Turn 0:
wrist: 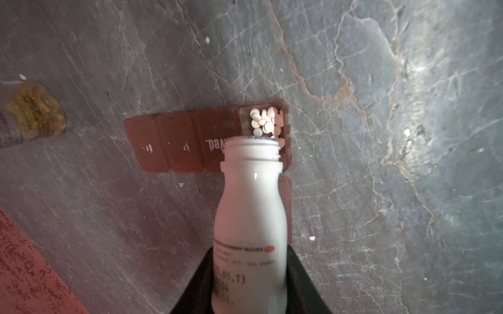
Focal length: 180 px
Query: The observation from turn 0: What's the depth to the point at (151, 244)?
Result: Roughly 22.1 cm from the viewpoint.
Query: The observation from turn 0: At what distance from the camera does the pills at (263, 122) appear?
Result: 10.0 cm, roughly.
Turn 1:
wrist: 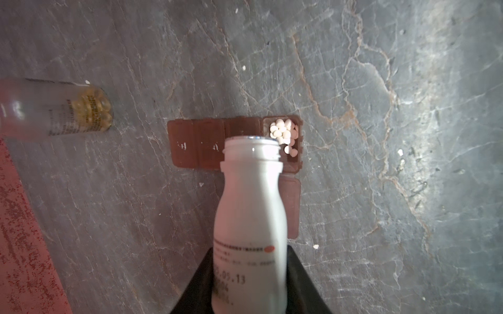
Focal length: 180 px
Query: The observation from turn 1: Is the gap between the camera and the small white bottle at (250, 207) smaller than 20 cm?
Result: Yep.
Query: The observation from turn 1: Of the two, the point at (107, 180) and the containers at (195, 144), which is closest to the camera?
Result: That would be the containers at (195, 144).
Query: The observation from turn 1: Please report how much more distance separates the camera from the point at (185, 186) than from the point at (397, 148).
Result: 7.5 cm, approximately.
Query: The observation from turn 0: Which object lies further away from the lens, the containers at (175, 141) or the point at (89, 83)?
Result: I think the point at (89, 83).
